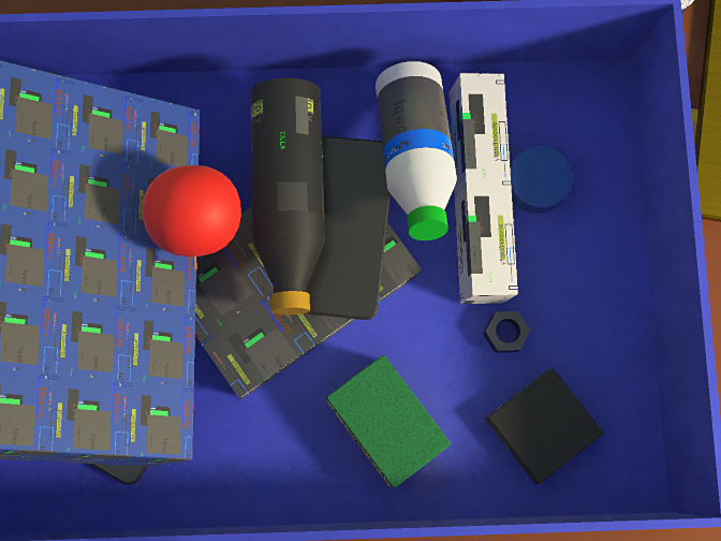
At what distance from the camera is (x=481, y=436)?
3.013 feet

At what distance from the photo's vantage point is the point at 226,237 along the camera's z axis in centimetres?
81.8

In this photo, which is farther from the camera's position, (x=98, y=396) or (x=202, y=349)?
(x=202, y=349)

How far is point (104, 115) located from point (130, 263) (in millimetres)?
117

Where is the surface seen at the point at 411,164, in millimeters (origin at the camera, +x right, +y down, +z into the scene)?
(39, -81, 852)

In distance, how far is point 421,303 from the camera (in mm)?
936

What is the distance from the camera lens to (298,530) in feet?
2.622

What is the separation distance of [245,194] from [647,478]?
1.338ft

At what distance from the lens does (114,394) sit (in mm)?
800

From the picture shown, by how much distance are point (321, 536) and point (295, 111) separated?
1.069 feet

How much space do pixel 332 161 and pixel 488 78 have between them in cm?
14.7

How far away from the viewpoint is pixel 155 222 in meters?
0.803

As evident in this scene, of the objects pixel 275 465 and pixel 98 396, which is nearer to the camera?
pixel 98 396

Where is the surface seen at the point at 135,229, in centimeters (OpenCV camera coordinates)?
(-17.1, -3.1, 84.0)

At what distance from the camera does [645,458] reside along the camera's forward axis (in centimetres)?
92.0

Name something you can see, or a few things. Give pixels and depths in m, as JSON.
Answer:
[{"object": "box", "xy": [544, 426], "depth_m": 0.902}, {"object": "sponge", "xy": [387, 422], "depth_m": 0.880}, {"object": "bottle", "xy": [416, 145], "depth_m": 0.859}]

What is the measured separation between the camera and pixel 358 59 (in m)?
0.954
